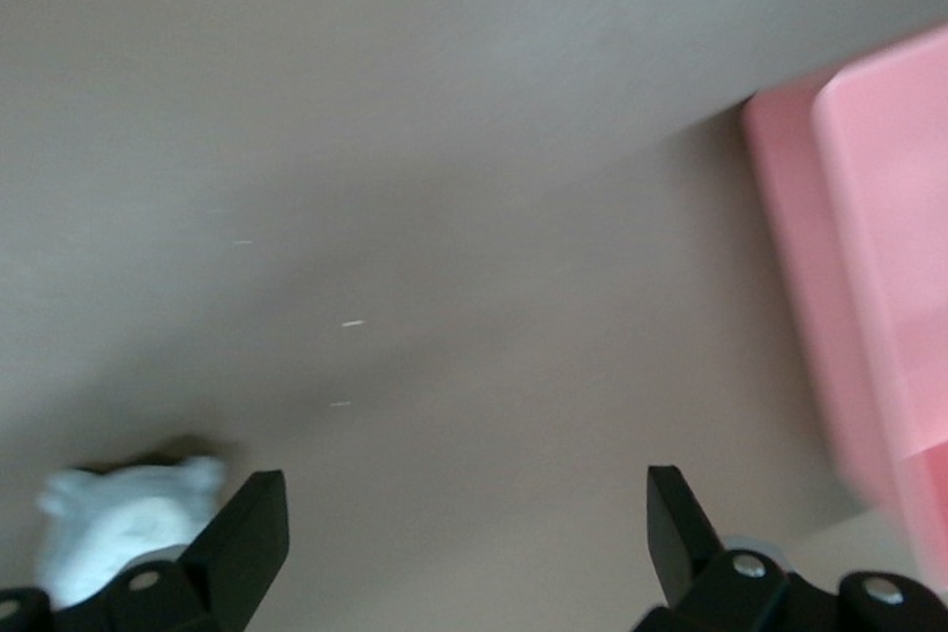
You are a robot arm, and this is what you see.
Lining my fingers up with the pink bin at pixel 901,286 takes a sideways move of 29.0 cm to the right.
In the wrist camera image, the vertical offset of the pink bin at pixel 901,286 from the gripper's pointing line is 0.8 cm up.
The pink bin at pixel 901,286 lies ahead of the gripper tips, along the gripper axis, by 26.2 cm.
